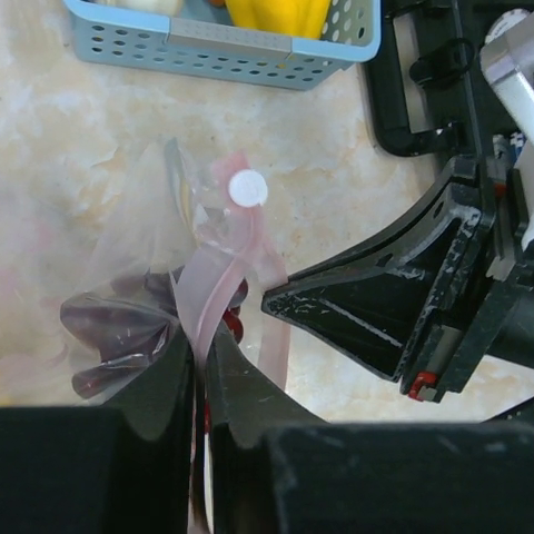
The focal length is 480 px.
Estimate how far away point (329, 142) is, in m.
0.404
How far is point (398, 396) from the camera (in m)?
0.405
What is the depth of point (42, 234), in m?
0.344
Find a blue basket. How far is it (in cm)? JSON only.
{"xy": [193, 45], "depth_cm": 30.1}
